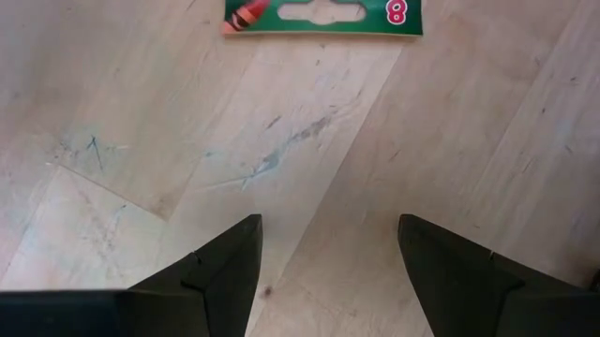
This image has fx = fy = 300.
| the spot at (435, 176) distance from lens | 10.9 centimetres |
| camera range to the crayon box at (322, 15) | 10.6 centimetres |
| depth reading for the spot at (67, 123) | 11.1 centimetres |
| the spot at (580, 103) observed depth | 10.7 centimetres |
